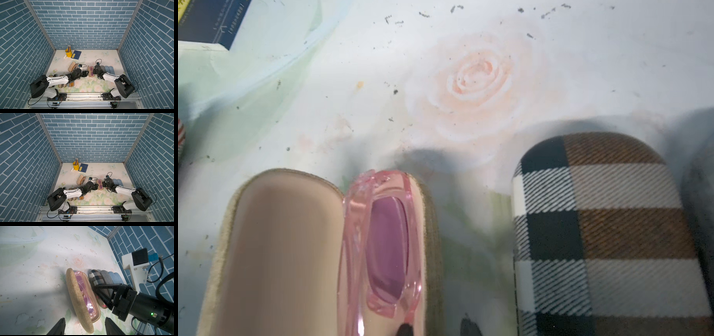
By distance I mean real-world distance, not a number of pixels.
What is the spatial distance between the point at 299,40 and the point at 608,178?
26.1cm

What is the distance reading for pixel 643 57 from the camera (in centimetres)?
15.1

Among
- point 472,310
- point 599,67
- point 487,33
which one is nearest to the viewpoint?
point 472,310

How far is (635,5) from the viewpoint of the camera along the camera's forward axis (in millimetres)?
162

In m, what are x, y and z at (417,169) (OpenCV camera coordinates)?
(-0.019, 0.002, 0.168)

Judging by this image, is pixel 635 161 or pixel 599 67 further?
pixel 599 67

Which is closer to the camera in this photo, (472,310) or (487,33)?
(472,310)

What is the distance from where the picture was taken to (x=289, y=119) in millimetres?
213

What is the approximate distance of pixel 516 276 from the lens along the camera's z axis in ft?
0.348

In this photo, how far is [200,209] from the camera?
0.693 ft

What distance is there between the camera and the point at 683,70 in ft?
0.473

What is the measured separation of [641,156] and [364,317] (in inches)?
5.05

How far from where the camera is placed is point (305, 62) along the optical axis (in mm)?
227

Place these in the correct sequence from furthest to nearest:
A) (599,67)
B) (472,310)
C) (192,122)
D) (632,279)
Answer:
1. (192,122)
2. (599,67)
3. (472,310)
4. (632,279)

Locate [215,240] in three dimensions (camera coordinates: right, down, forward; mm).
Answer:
(-183, 54, 197)

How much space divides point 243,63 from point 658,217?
334mm

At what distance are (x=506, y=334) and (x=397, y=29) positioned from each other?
0.205 meters

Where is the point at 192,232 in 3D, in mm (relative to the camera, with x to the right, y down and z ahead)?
(-212, 50, 206)

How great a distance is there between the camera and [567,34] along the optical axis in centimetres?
16.8

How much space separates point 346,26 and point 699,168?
0.799 ft

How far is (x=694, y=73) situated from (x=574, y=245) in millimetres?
116

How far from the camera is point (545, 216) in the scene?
0.339 ft
